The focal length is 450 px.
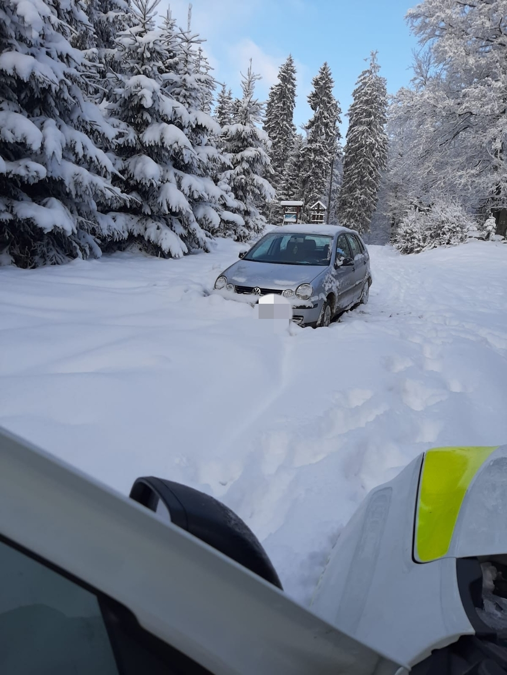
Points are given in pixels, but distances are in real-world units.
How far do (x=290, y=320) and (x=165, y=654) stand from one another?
5.54 metres

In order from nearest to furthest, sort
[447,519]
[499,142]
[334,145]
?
[447,519]
[499,142]
[334,145]

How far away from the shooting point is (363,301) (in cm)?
913

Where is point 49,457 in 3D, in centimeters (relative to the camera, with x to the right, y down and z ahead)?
(-36, 21, 79)

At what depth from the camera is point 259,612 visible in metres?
0.79

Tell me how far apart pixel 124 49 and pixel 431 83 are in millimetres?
13705

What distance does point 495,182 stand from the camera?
18.3 metres

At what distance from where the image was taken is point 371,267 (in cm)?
1728

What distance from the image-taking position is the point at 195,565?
765mm

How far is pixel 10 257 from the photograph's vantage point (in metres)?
8.71

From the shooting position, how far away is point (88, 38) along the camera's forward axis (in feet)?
50.0

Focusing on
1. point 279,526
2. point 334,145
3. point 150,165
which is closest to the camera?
point 279,526

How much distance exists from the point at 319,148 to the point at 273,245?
34824 mm

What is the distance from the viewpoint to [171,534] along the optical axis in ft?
2.52

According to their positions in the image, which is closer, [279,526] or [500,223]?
[279,526]

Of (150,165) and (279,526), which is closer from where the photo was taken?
(279,526)

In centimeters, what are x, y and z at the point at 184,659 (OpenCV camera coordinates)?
(-11, 52, 73)

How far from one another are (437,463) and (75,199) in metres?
9.83

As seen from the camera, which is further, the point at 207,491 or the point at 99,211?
the point at 99,211

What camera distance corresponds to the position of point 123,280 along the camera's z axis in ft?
27.9

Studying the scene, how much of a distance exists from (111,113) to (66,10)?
12.1 ft

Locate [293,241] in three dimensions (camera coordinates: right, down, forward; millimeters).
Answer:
(693, -1654, 7699)

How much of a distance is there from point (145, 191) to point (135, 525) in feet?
43.3
